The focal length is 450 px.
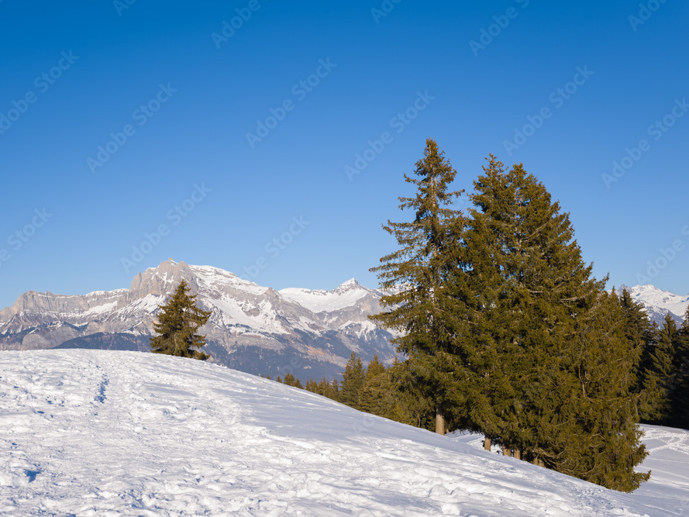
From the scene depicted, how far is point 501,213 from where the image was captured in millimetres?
21780

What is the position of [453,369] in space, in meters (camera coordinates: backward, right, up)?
(-19.68, 4.76, -4.83)

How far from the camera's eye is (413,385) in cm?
2149

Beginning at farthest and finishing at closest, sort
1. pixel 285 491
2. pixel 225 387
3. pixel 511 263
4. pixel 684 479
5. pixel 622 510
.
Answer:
pixel 684 479 → pixel 511 263 → pixel 225 387 → pixel 622 510 → pixel 285 491

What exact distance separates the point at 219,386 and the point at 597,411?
1590 centimetres

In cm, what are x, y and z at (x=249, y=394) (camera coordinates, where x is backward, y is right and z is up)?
(-1603, -339, -486)

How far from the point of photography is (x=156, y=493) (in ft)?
20.9

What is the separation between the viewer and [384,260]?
2237cm

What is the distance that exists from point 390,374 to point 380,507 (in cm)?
1538

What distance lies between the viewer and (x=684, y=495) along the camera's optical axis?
14.0 metres

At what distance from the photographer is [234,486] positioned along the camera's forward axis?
6967mm

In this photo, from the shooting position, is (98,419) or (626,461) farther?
(626,461)

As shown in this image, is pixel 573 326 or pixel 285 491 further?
pixel 573 326

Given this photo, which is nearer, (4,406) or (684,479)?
(4,406)

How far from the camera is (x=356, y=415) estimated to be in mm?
15644

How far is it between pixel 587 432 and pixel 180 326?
111ft

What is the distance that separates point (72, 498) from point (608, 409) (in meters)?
20.9

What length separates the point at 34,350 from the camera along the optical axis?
19.1 metres

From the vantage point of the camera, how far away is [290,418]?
40.7 ft

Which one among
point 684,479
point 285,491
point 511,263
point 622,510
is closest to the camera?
point 285,491

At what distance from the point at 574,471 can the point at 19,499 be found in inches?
789

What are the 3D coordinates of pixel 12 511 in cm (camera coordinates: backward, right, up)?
(-541, -406, -309)

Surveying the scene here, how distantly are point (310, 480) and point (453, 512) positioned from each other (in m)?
2.35
